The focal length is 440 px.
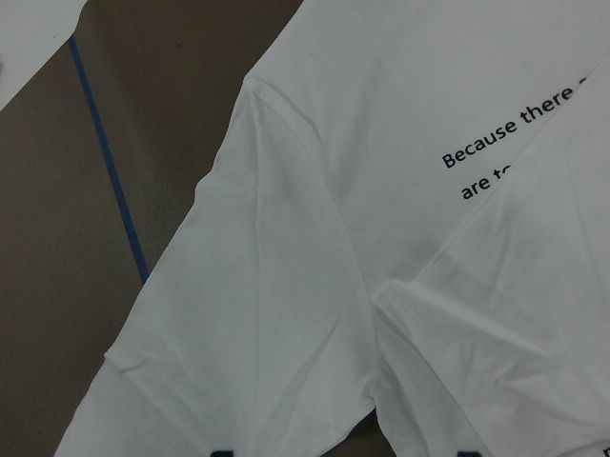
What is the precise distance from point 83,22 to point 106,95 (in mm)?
99

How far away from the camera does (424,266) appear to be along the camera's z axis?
0.917 ft

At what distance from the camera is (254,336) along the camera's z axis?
1.093ft

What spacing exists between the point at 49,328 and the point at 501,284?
16.79 inches

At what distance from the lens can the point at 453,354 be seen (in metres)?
0.266

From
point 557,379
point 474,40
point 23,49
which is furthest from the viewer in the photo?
point 23,49

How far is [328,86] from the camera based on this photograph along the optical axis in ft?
1.066

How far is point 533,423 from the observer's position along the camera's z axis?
0.790 feet

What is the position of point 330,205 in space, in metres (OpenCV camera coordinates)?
(0.017, -0.016, 0.315)

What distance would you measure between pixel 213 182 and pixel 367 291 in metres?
0.160

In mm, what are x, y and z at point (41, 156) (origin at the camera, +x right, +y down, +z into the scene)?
(-290, -77, 481)

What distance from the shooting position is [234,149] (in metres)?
0.360

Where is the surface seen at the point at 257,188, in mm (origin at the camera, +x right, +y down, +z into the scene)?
(-38, -31, 346)

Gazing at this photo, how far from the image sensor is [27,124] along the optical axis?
1.640 feet

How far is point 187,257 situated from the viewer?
0.372m

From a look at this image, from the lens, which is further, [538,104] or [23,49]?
[23,49]

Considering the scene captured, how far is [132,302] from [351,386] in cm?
21.6

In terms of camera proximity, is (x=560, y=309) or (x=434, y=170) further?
(x=434, y=170)

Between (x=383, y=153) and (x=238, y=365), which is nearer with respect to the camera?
(x=383, y=153)

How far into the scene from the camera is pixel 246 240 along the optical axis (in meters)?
0.346

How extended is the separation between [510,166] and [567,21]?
0.090 m

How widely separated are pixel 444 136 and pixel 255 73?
0.163 meters

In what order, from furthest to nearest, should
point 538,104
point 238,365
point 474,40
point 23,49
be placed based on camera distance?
point 23,49, point 238,365, point 474,40, point 538,104
